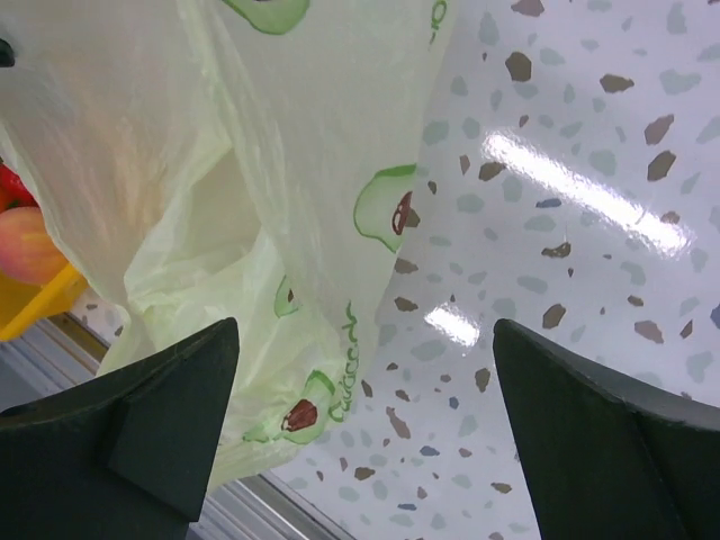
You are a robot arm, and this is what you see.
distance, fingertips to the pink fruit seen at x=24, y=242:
38.7 cm
